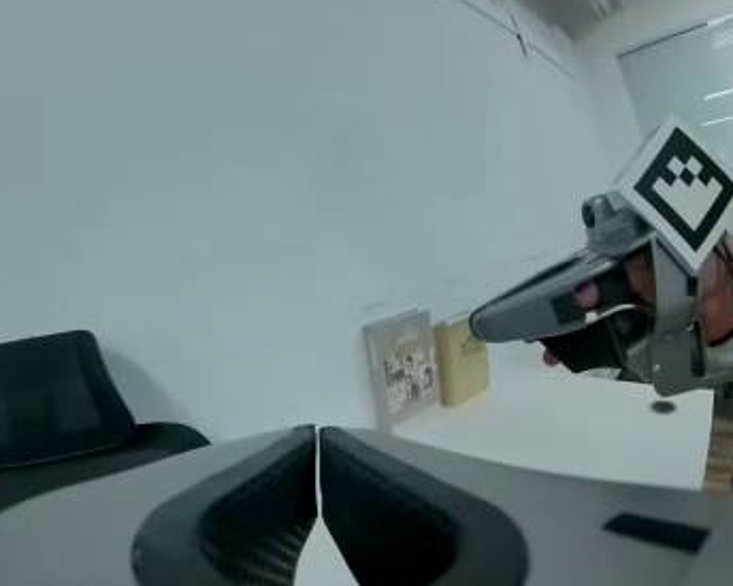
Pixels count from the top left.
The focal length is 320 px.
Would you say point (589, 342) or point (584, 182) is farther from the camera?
point (584, 182)
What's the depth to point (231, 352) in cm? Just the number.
55.2
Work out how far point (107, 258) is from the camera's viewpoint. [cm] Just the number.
42.3
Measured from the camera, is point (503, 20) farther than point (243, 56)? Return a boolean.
true
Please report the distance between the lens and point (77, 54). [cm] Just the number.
35.2
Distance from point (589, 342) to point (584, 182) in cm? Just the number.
192.1
